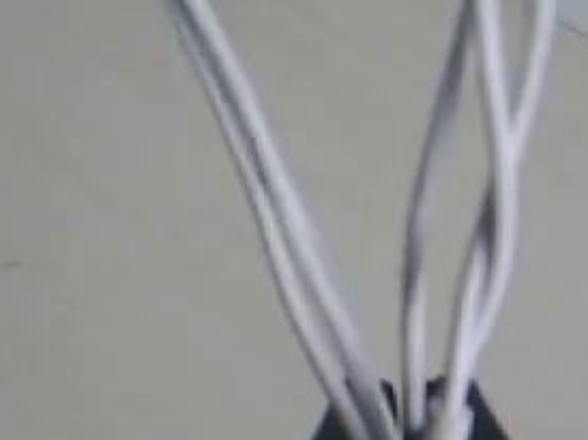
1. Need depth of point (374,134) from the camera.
The depth is 0.590 metres.
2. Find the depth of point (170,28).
Close to 0.667 metres.
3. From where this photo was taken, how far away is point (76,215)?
That's 0.570 metres.
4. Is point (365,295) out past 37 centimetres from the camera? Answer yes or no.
Yes
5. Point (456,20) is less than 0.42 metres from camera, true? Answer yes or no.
No
